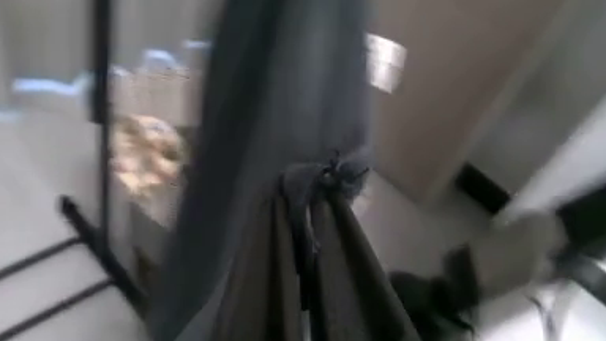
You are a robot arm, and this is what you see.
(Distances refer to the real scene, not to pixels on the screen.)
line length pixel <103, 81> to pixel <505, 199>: 1.257 m
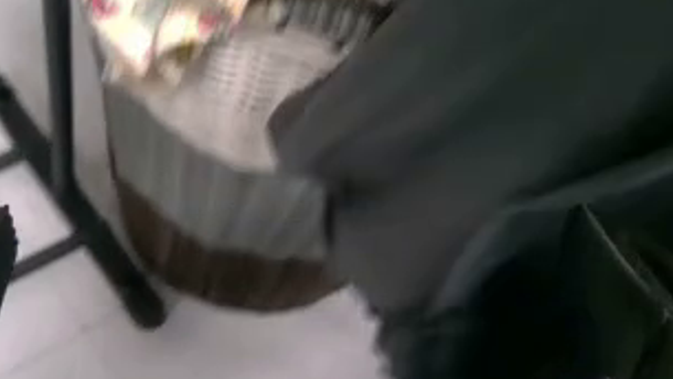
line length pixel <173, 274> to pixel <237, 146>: 0.287 m
